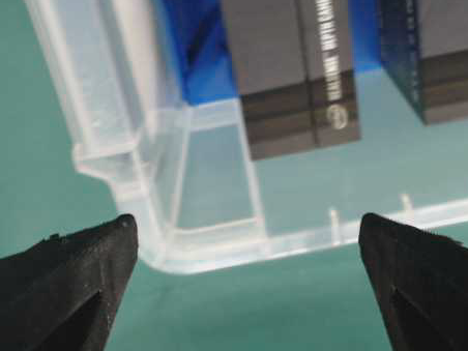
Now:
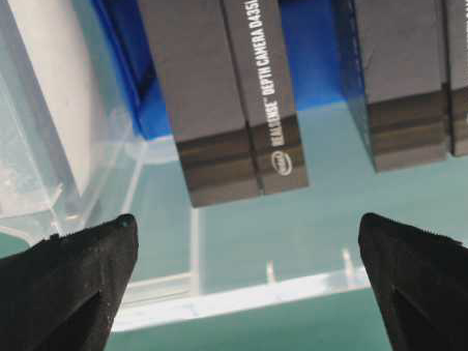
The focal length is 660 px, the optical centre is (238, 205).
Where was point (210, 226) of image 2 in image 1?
[268, 177]
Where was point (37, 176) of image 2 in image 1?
[123, 118]
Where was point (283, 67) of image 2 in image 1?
[344, 23]
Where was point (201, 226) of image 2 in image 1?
[259, 177]
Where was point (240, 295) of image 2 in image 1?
[306, 236]
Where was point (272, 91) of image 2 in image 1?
[333, 46]
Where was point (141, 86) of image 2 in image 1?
[190, 52]
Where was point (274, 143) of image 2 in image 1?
[331, 97]
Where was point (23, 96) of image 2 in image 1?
[112, 42]
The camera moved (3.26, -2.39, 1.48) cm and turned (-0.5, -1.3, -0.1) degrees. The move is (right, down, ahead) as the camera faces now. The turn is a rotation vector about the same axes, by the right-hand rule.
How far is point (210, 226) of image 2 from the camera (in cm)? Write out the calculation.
Match in image 1: (268, 177)
Lens distortion: small
Without the rotation = (268, 177) rotated by (0.5, 1.3, 0.1) degrees = (283, 171)
Disparity in x = 283 - 210 = 73 px
Pixels from centre = 283 - 238 = 45 px
Depth = (focal length · move right - pixels from centre · move ahead) / disparity = (660 · 3.26 - 45 · 1.48) / 73 = (2151.6 - 66.6) / 73 = 2085 / 73 = 28.6 cm
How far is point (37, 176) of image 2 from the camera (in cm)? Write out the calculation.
Match in image 1: (123, 118)
Lens distortion: small
Without the rotation = (123, 118) rotated by (0.5, 1.3, 0.1) degrees = (138, 112)
Disparity in x = 138 - 37 = 101 px
Pixels from centre = 138 - 238 = -100 px
Depth = (focal length · move right - pixels from centre · move ahead) / disparity = (660 · 3.26 - (-100) · 1.48) / 101 = (2151.6 - (-148)) / 101 = 2299.6 / 101 = 22.8 cm
